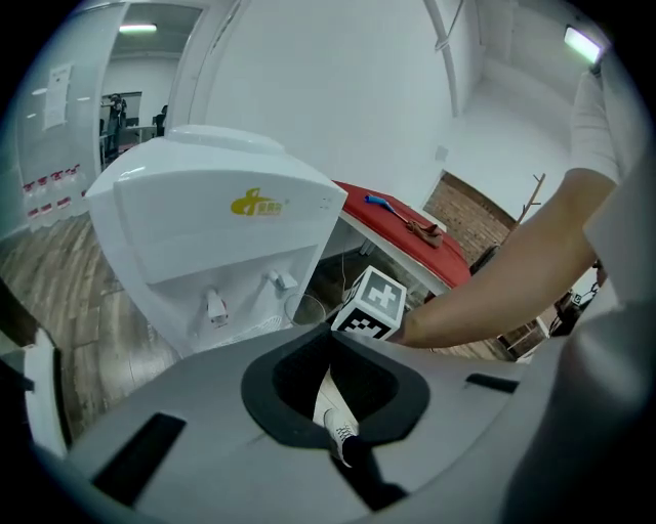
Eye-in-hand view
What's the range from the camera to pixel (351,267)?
~1.532 m

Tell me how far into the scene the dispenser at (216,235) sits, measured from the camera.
~0.128 m

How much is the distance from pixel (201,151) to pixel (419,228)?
~0.652 m

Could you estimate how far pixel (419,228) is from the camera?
~0.550 m

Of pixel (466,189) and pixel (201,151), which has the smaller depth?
pixel (201,151)

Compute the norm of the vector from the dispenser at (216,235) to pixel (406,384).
~0.173 m

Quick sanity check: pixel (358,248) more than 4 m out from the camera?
no

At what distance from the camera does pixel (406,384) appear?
~0.045 m

